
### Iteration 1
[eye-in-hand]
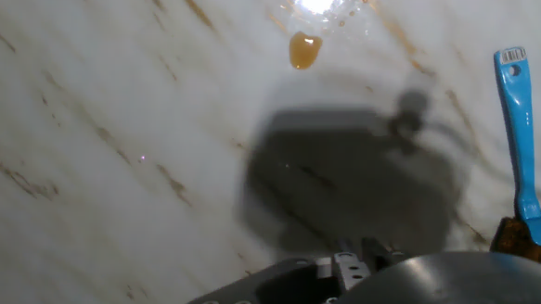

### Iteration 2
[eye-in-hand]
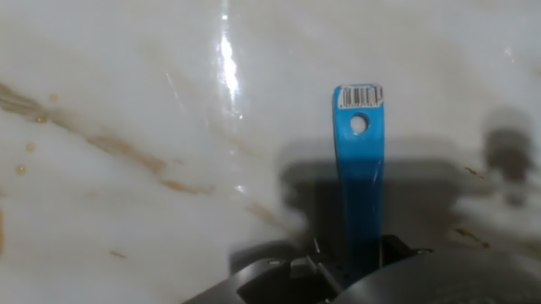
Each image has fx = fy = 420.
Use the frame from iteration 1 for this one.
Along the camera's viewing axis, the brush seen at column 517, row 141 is three hundred eighty-six millimetres out.
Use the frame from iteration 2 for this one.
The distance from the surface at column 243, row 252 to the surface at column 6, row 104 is one hundred forty-three millimetres.
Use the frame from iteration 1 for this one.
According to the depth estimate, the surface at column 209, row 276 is four hundred sixty-six millimetres from the camera.
